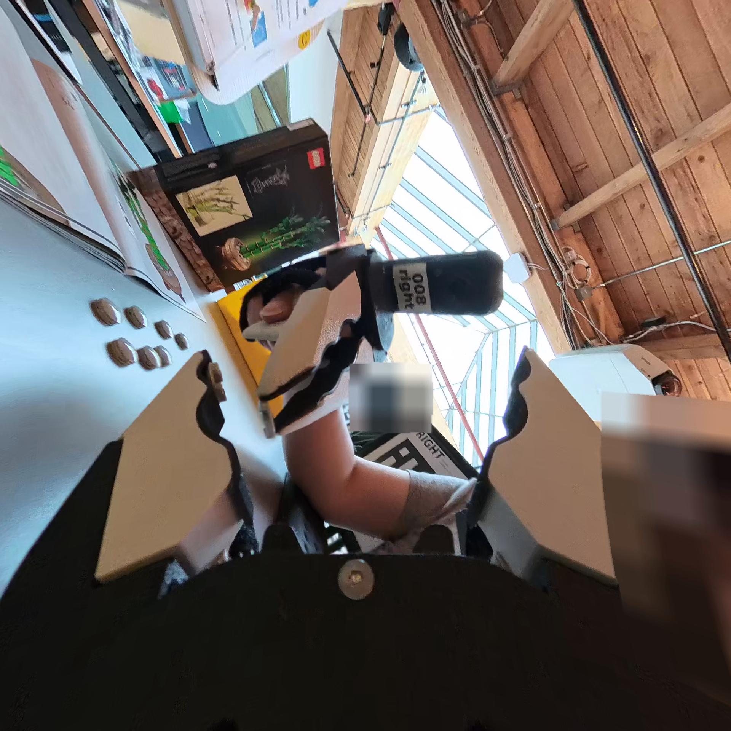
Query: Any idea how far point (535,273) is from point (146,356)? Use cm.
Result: 297cm
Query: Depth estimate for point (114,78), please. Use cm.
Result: 142cm
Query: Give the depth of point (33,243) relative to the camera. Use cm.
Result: 14cm
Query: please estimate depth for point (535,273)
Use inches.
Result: 102in
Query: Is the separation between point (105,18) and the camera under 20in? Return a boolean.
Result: false
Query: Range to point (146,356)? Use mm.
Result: 191mm
